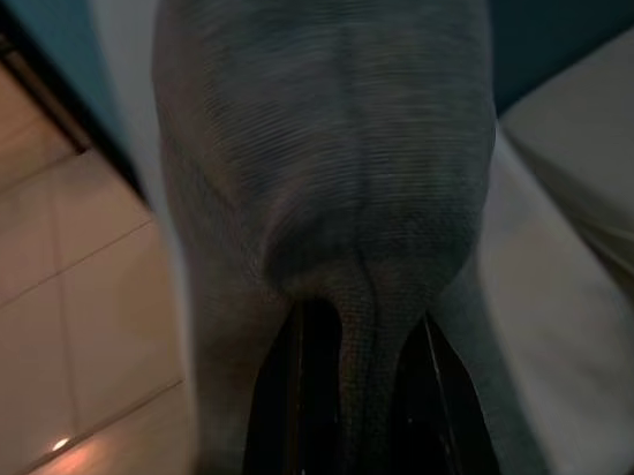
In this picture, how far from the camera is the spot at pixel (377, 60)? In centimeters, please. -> Depth: 8 centimeters.
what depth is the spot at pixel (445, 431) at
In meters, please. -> It's roughly 0.07 meters from the lens.
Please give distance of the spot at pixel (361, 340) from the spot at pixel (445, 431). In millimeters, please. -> Somewhere around 17 millimeters.
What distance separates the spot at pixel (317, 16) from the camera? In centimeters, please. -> The depth is 9 centimeters.
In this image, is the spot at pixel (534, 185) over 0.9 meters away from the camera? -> no
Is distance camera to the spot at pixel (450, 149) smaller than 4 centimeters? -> no
